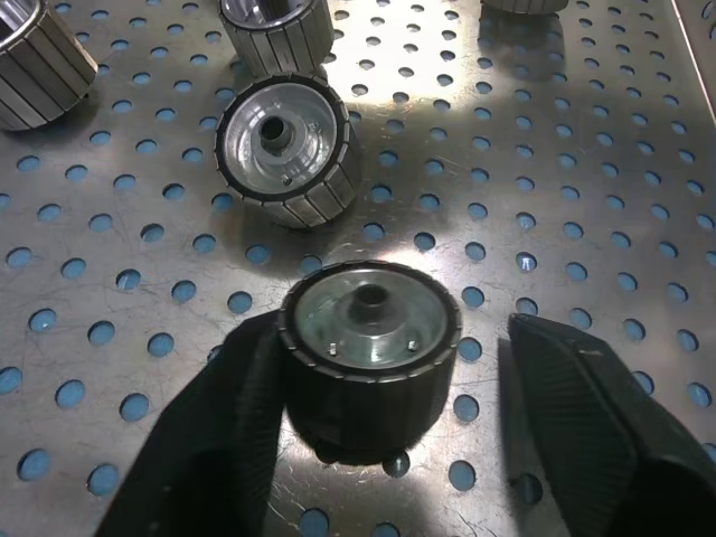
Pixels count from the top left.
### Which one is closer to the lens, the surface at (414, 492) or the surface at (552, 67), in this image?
the surface at (414, 492)

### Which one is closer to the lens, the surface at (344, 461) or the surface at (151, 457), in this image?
the surface at (151, 457)

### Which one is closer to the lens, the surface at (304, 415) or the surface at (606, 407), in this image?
the surface at (606, 407)

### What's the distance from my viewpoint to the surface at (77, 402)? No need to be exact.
4 inches

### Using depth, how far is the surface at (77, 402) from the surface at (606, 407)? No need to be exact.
4 inches

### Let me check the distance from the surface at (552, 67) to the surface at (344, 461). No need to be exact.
6 inches

